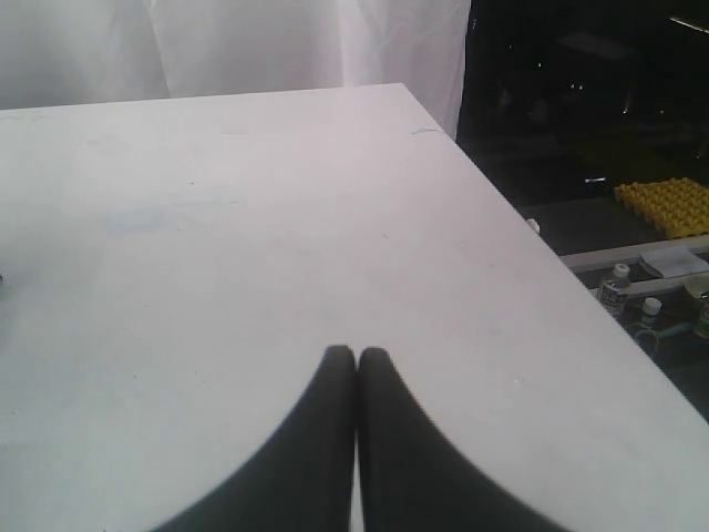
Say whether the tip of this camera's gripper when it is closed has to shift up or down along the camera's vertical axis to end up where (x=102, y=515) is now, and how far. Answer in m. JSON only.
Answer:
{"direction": "down", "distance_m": 0.097}

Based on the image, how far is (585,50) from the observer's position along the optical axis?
219.0 cm

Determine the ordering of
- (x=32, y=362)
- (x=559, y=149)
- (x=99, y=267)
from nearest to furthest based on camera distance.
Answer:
1. (x=32, y=362)
2. (x=99, y=267)
3. (x=559, y=149)

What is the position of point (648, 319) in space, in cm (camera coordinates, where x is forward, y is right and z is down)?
(120.3, 64.5, 16.6)

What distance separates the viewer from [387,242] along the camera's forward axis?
44.6 cm

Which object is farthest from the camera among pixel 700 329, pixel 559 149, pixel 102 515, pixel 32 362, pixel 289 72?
pixel 559 149

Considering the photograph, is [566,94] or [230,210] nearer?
[230,210]

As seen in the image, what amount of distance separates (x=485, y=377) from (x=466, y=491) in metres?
0.273

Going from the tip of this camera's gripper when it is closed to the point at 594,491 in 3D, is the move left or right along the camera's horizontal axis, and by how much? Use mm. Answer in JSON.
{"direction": "right", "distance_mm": 118}

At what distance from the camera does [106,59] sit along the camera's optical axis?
721 millimetres

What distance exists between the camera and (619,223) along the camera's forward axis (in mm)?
1619

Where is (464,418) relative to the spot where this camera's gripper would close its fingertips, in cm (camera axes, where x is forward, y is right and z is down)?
(18.5, 6.2, 6.5)

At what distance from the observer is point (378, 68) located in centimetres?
81.0

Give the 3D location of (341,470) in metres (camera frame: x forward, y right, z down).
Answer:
(0.074, -0.002, 0.030)

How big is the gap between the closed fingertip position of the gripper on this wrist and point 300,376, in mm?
218

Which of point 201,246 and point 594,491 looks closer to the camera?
point 594,491

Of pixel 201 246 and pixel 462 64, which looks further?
pixel 462 64

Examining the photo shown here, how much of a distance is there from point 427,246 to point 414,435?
0.362 meters

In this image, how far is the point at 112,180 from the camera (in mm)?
531

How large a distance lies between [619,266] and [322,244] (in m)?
1.044

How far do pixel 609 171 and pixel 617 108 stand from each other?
2.134 feet

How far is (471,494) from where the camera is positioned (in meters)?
0.067

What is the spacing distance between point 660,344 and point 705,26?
1.775m

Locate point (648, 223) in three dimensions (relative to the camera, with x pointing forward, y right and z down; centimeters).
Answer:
(162.5, 87.1, -6.0)

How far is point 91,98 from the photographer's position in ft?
2.436

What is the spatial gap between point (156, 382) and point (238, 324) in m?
0.064

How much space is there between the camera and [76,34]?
2.292ft
